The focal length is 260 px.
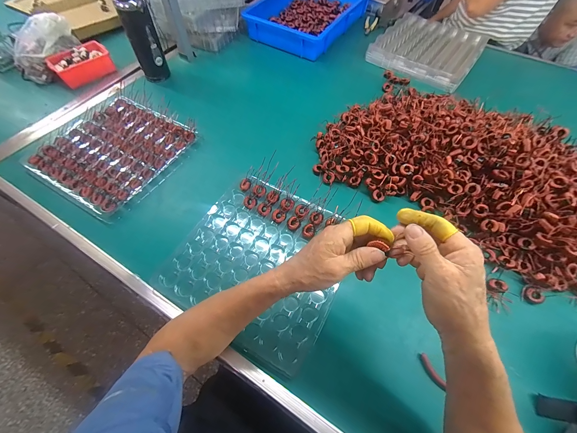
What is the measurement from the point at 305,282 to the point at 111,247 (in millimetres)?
415

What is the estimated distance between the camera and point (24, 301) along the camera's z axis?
1075 millimetres

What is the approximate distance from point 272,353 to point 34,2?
1.478 metres

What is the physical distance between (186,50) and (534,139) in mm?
945

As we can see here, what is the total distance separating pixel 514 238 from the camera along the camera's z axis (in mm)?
480

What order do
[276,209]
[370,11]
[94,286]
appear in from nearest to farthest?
[276,209] → [370,11] → [94,286]

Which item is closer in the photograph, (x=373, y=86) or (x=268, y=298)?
(x=268, y=298)

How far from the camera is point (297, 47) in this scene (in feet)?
2.656

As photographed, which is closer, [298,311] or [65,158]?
[298,311]

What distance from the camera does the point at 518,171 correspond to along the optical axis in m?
0.480

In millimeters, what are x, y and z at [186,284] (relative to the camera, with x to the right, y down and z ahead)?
(-174, 116, 439)

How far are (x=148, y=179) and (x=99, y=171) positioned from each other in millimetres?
105

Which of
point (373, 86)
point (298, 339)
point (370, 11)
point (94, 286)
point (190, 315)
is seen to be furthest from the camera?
point (94, 286)

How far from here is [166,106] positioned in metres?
0.643

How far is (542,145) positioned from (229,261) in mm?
670

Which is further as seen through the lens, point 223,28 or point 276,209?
point 223,28

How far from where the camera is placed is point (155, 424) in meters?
0.249

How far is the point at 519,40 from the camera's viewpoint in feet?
2.957

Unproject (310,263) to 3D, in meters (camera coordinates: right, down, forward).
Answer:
(0.025, 0.052, 0.288)

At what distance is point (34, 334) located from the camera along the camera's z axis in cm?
101.1

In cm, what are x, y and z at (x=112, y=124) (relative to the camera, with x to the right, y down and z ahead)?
(-42.9, -22.5, 62.9)

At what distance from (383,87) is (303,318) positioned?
0.673 metres

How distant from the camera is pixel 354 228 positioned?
0.288 meters
